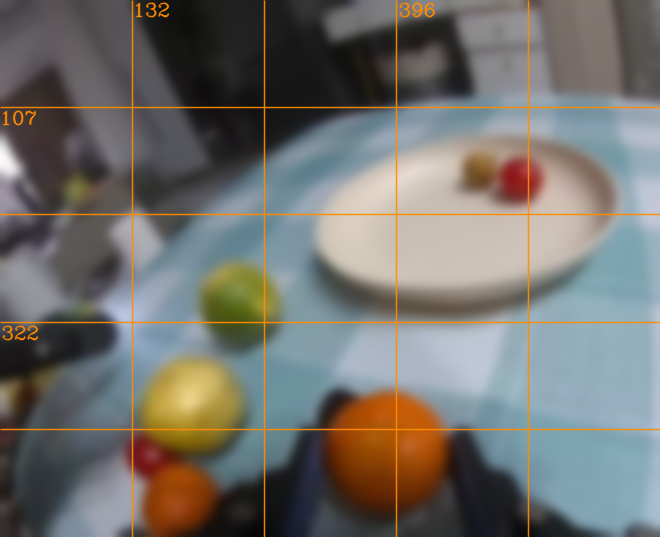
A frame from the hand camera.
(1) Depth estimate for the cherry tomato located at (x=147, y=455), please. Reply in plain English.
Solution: The cherry tomato located at (x=147, y=455) sits about 177 mm away.
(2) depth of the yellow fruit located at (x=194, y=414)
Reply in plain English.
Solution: It's 170 mm away.
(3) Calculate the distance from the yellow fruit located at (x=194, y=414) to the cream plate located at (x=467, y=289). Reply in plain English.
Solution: My estimate is 151 mm.
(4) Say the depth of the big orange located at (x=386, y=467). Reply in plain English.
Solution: Approximately 97 mm.
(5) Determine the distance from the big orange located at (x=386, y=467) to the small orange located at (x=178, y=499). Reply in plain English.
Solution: That's roughly 102 mm.
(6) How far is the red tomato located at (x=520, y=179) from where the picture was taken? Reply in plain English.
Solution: Roughly 259 mm.
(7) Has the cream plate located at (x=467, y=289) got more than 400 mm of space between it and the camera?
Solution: No.
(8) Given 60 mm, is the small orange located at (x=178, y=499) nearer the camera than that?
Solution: No.
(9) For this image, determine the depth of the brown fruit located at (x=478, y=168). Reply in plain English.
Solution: I'd estimate 296 mm.
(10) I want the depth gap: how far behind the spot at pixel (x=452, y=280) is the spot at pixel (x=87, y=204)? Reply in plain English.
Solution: About 1009 mm further away.
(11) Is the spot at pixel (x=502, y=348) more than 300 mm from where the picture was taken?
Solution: No.
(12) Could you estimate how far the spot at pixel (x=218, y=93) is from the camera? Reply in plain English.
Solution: It's roughly 2728 mm from the lens.
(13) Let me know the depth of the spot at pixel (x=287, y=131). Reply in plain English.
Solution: I'd say 2527 mm.
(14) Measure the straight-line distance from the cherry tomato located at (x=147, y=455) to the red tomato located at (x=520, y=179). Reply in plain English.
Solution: I get 308 mm.
